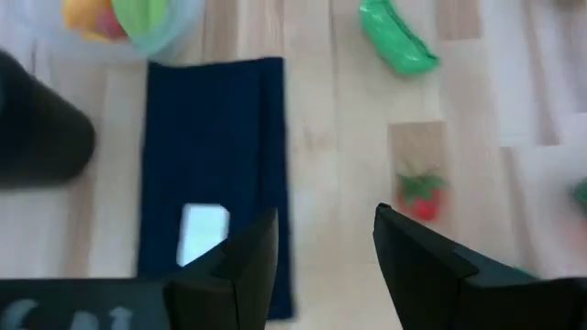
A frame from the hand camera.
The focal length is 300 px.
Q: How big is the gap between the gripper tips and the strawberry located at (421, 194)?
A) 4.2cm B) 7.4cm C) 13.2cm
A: C
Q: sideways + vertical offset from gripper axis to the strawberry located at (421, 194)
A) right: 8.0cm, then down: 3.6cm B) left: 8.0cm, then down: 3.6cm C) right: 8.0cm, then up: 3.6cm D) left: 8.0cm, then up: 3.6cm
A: A
